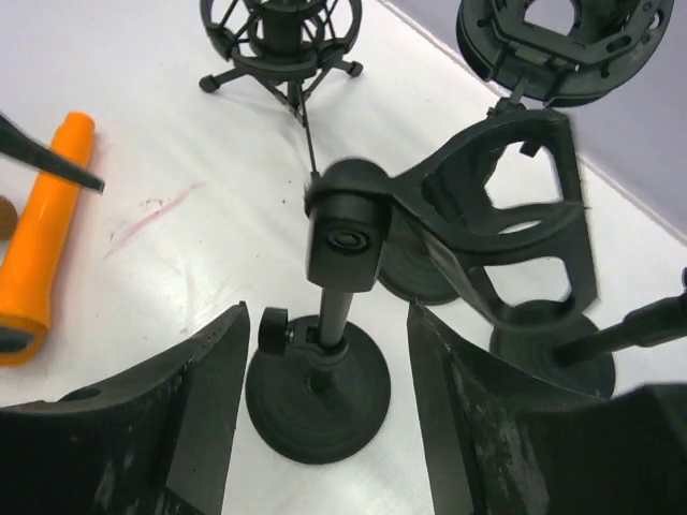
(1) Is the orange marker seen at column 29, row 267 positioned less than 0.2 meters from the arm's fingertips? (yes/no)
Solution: no
